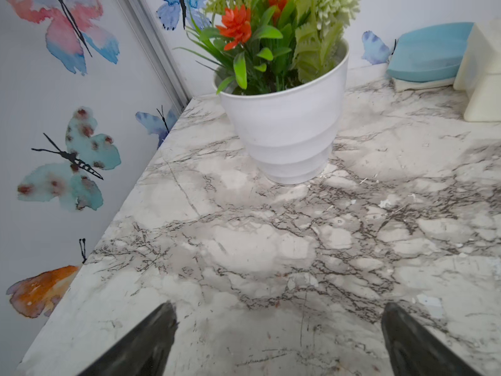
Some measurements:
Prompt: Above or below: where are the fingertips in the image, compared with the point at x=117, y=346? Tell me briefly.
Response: In the image, the fingertips are above the point at x=117, y=346.

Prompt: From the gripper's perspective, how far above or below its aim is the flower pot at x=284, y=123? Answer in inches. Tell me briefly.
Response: Target offset 2.2 in up.

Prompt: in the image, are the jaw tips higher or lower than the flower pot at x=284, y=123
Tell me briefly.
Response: In the image, the jaw tips appear lower than the flower pot at x=284, y=123.

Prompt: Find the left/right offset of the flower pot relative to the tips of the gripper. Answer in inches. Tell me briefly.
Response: 0.4 in right, approximately.

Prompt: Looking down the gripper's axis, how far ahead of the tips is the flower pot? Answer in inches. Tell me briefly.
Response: Looks like 4.7 in.

